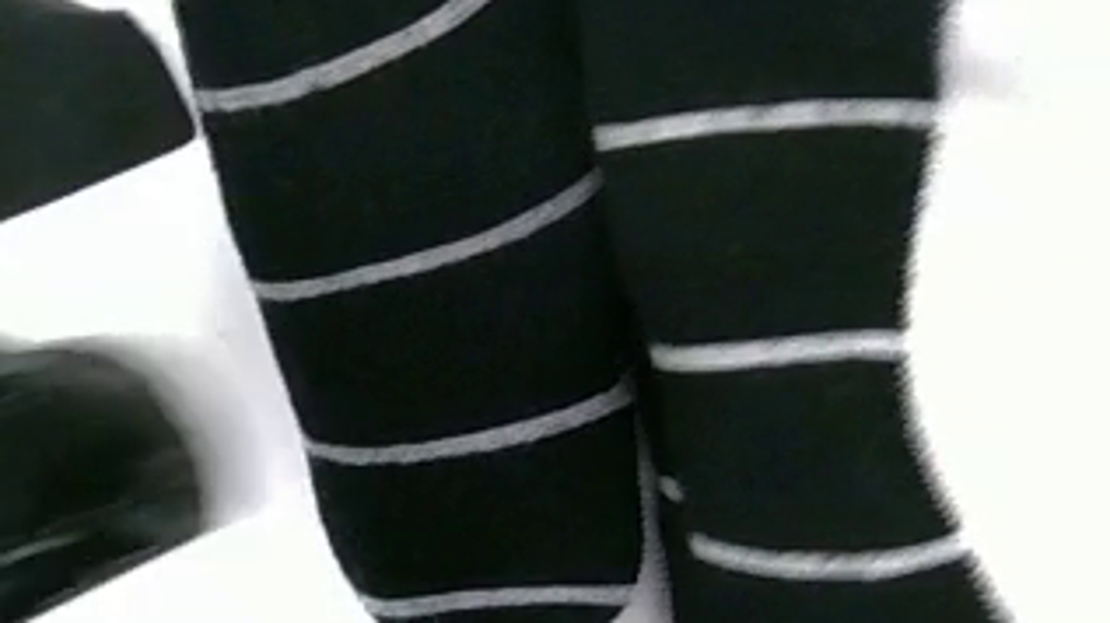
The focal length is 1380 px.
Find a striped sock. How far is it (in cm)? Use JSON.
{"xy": [376, 22], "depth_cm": 11.0}
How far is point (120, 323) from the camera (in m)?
0.210
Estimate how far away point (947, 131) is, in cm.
10.1
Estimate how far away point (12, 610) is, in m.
0.086
